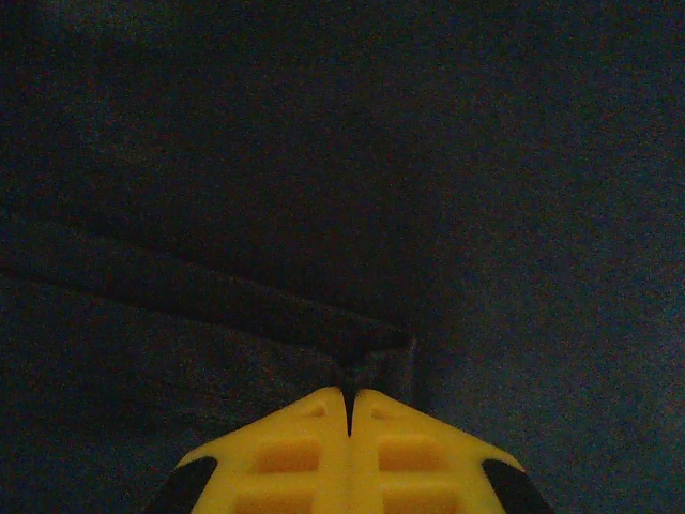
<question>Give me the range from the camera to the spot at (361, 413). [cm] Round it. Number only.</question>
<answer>8</answer>
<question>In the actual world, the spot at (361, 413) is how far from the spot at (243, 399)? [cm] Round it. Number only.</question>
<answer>4</answer>
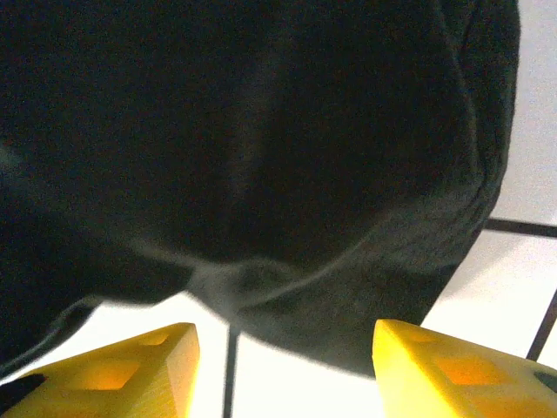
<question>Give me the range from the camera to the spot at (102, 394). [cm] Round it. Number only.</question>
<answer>6</answer>
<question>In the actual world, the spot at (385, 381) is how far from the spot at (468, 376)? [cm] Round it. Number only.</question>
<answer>2</answer>
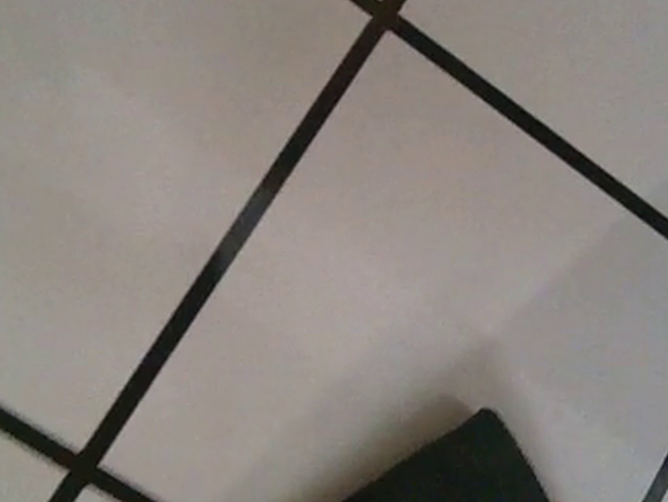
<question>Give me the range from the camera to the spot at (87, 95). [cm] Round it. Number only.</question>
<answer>14</answer>
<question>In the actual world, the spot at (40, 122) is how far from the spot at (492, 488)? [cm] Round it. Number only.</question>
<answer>11</answer>
